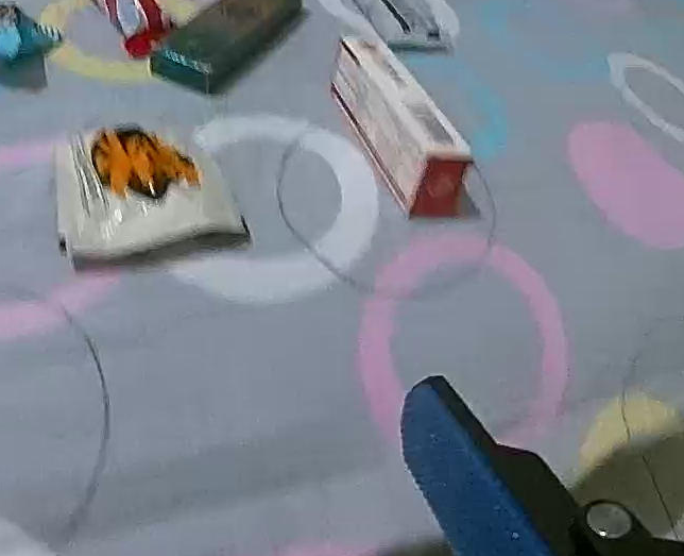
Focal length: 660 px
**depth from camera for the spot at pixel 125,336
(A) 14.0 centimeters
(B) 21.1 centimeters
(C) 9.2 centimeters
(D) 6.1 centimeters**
B

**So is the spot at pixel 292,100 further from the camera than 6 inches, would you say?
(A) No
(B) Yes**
B

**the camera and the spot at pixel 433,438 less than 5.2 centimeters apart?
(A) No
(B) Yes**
A

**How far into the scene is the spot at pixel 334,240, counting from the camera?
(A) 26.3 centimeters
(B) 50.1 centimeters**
A

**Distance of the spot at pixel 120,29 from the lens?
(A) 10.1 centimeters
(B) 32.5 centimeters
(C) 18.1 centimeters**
B

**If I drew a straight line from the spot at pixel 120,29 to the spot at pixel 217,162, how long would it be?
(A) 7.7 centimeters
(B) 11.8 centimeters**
B

